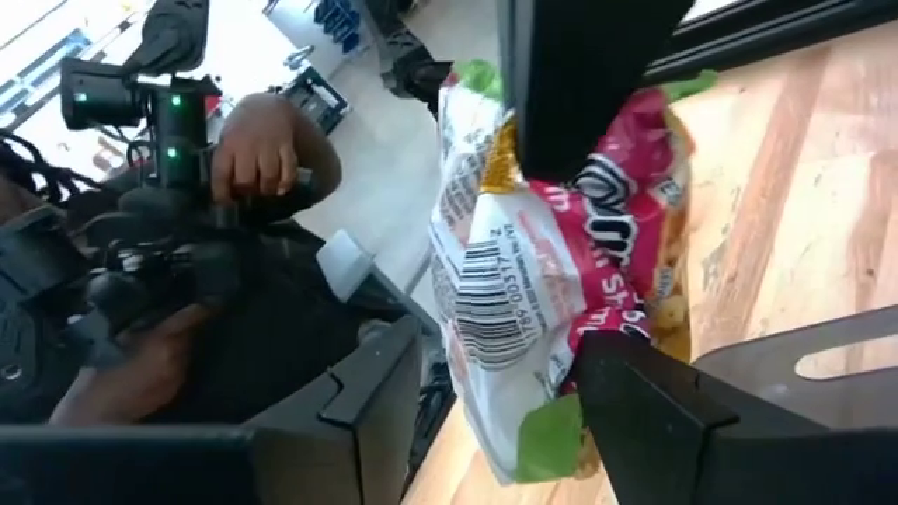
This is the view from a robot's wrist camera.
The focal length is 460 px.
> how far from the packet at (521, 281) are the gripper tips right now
23 mm
